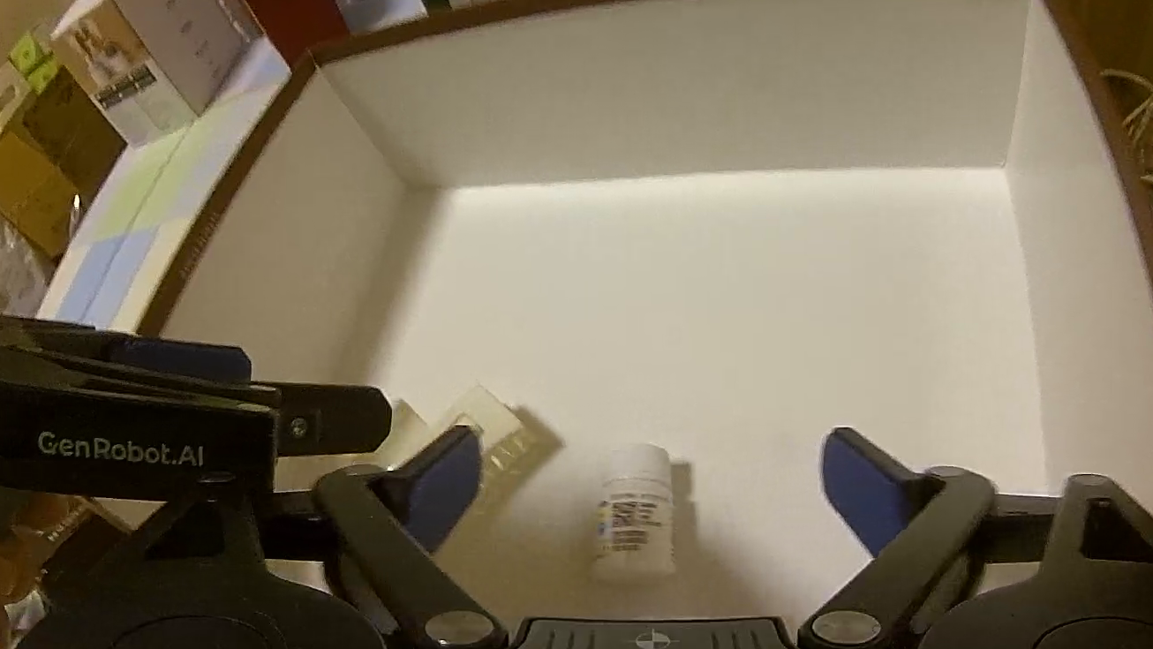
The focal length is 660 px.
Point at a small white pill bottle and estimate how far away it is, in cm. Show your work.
Pixel: (636, 502)
Endpoints: (598, 513), (673, 513)
Size in pixels = 673 - 598 = 75 px
True size ≈ 2.6 cm
Distance = focal length * true size / size in pixels = 660 * 2.6 / 75 = 22.9 cm
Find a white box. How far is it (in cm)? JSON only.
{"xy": [719, 215], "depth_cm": 31.7}
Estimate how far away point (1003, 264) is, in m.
0.261
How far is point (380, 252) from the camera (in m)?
0.364
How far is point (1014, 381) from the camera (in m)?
0.232
